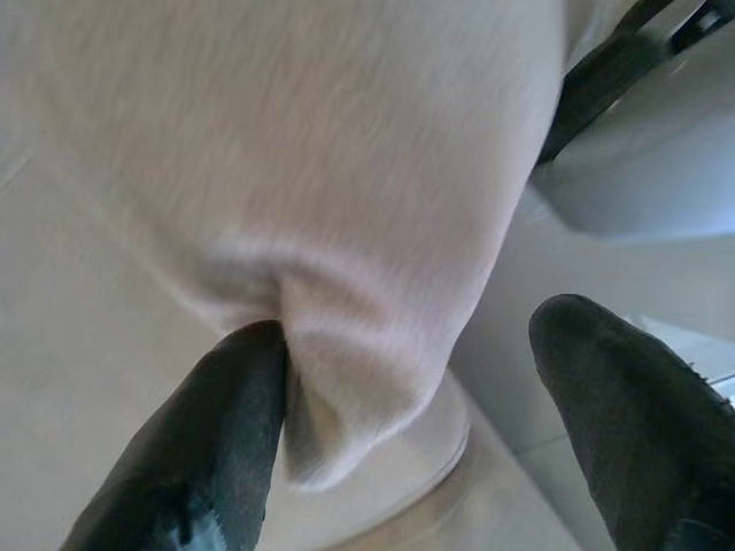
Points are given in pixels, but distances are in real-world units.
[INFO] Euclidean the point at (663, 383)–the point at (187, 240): 3.0 in.
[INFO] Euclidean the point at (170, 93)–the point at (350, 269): 1.4 in.
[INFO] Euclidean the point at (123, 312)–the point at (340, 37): 7.7 in.
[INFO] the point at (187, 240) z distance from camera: 3.1 in.
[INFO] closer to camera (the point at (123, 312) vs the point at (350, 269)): The point at (350, 269).
